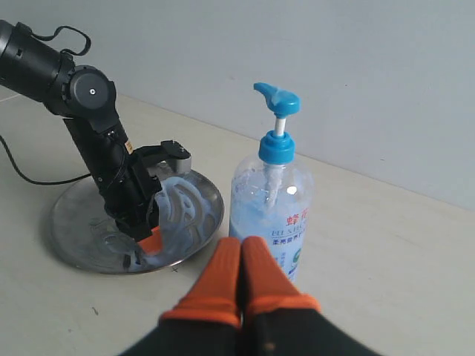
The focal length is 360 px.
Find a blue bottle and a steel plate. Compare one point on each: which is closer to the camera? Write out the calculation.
Blue bottle: at (271, 201), depth ~ 37.2 cm
Steel plate: at (82, 223), depth ~ 56.4 cm
Comparison: 37.2 < 56.4
Answer: blue bottle
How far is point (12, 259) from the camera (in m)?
0.500
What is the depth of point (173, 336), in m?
0.066
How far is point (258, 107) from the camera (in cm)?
77.7
